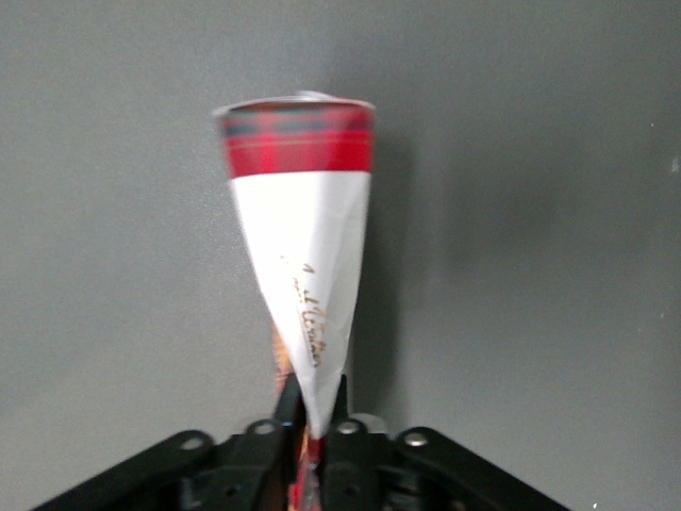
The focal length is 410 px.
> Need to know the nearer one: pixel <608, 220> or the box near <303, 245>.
The box near <303, 245>.
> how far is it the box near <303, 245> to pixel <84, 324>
18.1 cm.
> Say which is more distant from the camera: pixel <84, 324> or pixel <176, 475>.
Pixel <84, 324>.
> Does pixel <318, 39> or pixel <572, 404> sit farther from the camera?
Pixel <572, 404>.
